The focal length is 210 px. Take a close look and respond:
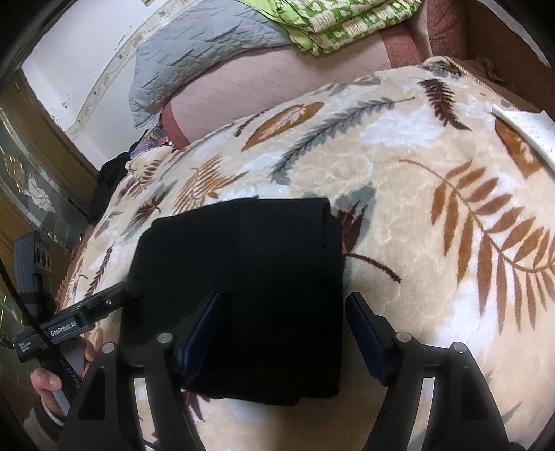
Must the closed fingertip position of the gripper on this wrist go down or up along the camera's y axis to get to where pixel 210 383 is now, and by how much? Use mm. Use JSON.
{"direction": "down", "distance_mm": 51}

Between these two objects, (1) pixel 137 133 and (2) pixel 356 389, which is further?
(1) pixel 137 133

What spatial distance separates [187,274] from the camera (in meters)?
0.146

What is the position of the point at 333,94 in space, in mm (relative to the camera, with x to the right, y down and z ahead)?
(97, -279, 338)

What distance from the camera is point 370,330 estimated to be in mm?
80

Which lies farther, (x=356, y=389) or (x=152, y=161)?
(x=152, y=161)

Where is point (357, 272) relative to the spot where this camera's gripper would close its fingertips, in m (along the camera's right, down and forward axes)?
(0.051, -0.013, 0.013)

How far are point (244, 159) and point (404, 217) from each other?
0.247m

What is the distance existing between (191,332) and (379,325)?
8.1 cm

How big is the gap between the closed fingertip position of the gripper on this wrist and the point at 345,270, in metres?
0.049

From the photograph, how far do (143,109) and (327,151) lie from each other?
2.218 feet

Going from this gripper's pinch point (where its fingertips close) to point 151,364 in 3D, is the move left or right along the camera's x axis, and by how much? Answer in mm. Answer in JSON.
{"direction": "left", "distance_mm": 47}

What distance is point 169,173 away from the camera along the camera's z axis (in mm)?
439

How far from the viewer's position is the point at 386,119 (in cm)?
21.6

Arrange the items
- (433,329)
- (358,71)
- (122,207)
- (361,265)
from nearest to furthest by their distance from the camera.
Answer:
(433,329), (361,265), (358,71), (122,207)

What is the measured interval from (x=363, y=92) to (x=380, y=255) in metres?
0.321

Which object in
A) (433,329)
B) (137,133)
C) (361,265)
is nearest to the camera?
(433,329)

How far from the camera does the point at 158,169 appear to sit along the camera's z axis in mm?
551

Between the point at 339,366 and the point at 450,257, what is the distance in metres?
0.101

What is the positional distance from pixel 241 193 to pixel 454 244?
228 mm

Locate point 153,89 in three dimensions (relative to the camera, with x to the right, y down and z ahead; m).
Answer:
(-0.398, -0.461, 0.447)

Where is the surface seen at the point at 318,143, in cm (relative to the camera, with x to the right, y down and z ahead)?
(4.6, -12.3, 25.1)

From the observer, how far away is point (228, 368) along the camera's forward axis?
0.104 m

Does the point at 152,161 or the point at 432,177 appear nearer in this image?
the point at 432,177

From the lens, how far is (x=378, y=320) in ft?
0.277

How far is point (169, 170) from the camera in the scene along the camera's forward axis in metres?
0.455

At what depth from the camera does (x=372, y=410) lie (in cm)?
8.6
